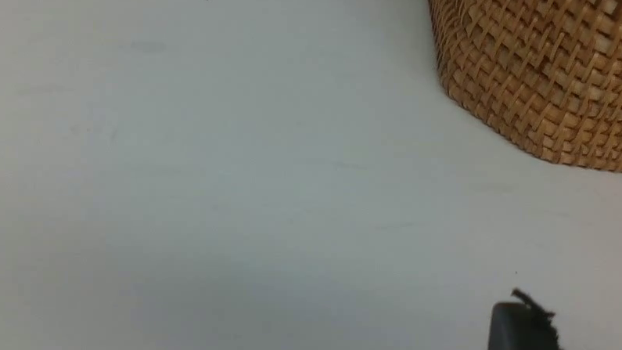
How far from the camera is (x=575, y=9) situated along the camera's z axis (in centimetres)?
27.7

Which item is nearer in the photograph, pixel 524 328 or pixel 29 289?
pixel 524 328

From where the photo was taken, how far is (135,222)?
0.25 m

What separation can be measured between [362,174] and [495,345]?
0.19 metres

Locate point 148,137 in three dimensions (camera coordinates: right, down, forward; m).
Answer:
(-0.065, -0.015, 0.282)

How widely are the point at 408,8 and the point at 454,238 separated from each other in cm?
16.3

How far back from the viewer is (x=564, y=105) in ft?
0.98

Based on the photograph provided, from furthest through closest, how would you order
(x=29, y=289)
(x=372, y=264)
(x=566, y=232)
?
(x=566, y=232)
(x=372, y=264)
(x=29, y=289)

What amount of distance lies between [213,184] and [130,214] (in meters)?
0.03

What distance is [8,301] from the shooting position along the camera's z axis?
222 mm

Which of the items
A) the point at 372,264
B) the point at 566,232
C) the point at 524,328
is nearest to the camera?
the point at 524,328

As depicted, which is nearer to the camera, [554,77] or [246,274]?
[246,274]

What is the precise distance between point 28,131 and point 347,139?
128mm

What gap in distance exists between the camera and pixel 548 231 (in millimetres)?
292

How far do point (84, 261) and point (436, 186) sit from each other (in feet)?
0.47

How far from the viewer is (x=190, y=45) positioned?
1.081ft

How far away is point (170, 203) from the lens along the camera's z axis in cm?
26.1

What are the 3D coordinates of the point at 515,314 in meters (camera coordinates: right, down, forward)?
(0.031, 0.021, 0.107)

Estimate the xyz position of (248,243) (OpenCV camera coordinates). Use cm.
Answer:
(-2.3, 2.5, 25.6)

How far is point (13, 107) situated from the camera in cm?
28.0

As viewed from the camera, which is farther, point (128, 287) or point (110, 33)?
point (110, 33)

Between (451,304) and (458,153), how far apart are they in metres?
0.08

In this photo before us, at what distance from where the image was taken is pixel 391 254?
0.871 ft
